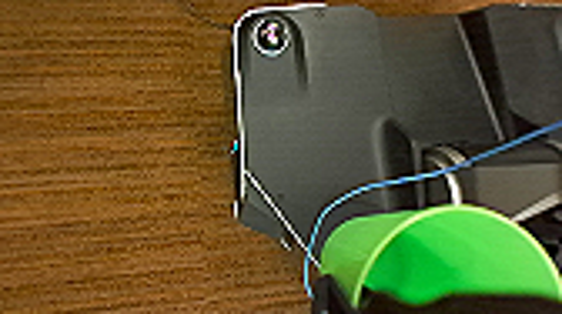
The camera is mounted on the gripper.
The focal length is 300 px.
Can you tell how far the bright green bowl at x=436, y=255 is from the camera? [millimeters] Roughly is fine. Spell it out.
One hundred seventy-three millimetres

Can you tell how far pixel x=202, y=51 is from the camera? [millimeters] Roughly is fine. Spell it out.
Seven hundred thirty-seven millimetres

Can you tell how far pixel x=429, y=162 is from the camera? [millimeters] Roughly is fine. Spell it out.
Three hundred eighty-three millimetres

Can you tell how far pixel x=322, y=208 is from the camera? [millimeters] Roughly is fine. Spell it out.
Four hundred ten millimetres

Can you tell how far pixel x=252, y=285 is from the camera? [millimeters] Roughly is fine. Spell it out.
Seven hundred fourteen millimetres

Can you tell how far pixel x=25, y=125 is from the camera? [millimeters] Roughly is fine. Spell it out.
Six hundred forty-four millimetres

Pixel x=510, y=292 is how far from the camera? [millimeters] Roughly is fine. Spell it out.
One hundred forty-five millimetres

